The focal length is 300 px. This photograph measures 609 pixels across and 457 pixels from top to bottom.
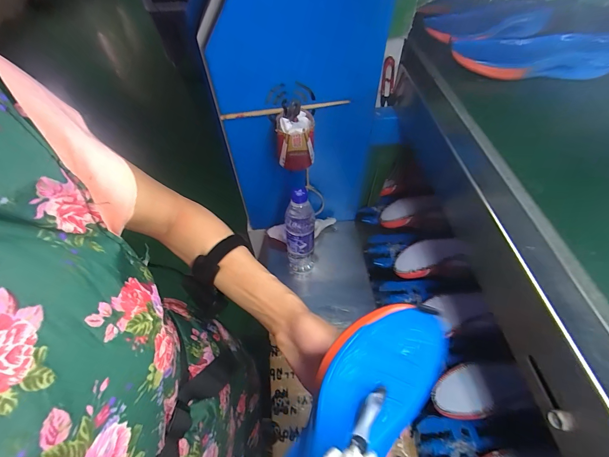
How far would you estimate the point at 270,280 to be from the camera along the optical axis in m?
0.372

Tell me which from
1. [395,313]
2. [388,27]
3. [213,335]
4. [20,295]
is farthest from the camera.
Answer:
[388,27]

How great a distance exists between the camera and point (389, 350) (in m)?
0.285

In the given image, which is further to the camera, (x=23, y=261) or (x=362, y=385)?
(x=362, y=385)

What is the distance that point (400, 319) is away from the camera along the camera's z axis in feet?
0.919

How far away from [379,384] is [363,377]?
0.017 m

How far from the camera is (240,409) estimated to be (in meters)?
0.486

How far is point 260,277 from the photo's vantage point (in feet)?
1.221

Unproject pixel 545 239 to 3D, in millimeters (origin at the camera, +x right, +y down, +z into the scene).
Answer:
(245, 12, 310)

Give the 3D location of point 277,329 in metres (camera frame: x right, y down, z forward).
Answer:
(-0.031, 0.117, 0.347)

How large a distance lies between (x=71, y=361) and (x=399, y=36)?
0.590 m

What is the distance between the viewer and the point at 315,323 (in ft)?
1.077

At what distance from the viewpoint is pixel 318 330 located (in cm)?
32.2

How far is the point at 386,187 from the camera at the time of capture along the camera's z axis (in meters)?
0.865

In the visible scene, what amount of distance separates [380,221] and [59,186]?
2.352 ft

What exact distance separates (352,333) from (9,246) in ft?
0.814

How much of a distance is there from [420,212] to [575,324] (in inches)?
21.50

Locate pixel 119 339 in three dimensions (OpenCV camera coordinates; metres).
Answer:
(-0.119, 0.072, 0.193)

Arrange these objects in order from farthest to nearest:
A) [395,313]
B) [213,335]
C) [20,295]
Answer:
[213,335] → [395,313] → [20,295]

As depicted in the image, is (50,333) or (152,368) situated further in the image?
(152,368)

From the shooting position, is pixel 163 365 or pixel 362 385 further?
pixel 362 385

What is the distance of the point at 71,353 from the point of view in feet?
0.545

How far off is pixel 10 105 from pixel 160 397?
8.39 inches
